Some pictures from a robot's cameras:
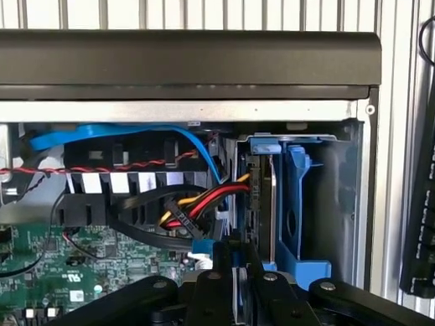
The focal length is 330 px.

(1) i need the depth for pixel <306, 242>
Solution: 24.7 centimetres
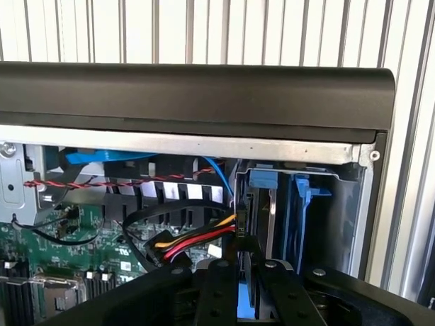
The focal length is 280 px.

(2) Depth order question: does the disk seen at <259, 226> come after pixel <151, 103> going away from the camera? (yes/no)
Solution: Yes
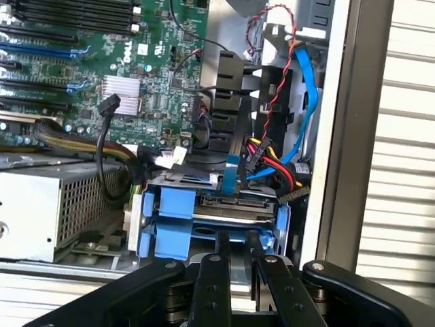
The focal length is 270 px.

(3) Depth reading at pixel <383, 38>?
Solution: 19.5 centimetres
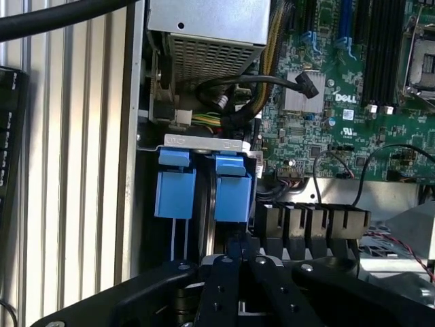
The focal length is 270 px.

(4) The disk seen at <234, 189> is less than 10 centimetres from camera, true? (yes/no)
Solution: No
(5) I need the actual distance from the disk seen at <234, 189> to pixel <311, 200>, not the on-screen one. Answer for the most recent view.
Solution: 19.9 centimetres
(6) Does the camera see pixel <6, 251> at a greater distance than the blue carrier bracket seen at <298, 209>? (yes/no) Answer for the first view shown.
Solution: Yes
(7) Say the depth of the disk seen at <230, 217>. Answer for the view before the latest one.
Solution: 21.7 centimetres
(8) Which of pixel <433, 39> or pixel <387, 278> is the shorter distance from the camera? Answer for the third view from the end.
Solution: Pixel <433, 39>
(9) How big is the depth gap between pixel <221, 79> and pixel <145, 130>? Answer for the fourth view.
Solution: 5.6 centimetres
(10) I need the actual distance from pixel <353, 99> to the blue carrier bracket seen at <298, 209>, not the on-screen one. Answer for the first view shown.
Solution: 8.1 centimetres
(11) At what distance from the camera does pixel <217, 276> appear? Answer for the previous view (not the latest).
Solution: 9.4 centimetres
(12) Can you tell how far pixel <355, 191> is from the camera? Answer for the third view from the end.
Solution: 15.9 centimetres
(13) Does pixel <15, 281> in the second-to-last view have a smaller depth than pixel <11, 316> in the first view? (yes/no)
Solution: Yes
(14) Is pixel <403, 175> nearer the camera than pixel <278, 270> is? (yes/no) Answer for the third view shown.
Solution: No
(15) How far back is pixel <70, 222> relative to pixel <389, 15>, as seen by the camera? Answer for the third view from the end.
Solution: 7.3 centimetres
